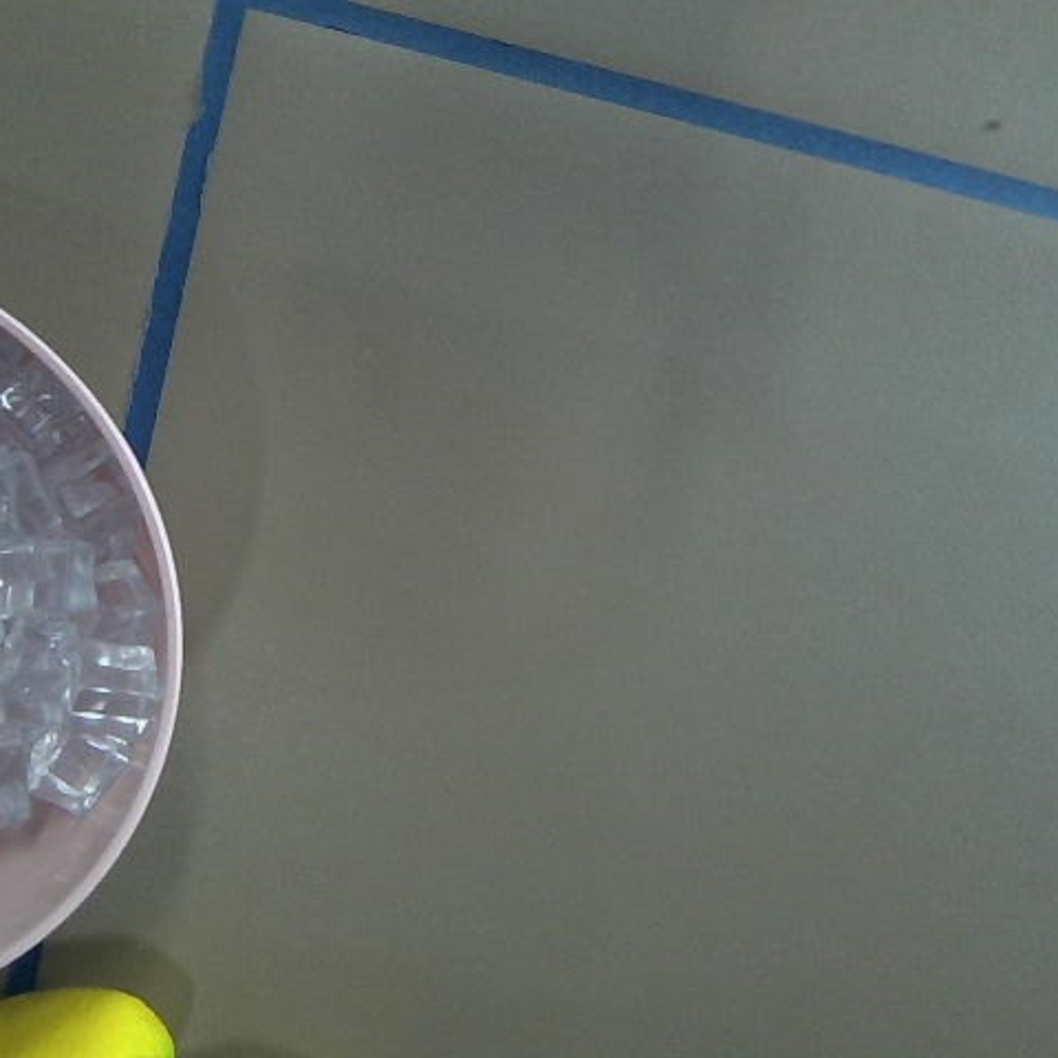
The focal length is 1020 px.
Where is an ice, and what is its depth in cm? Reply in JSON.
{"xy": [36, 574], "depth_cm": 29.3}
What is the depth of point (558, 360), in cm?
35.2
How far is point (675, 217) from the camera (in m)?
0.35
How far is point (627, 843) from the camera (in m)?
0.37
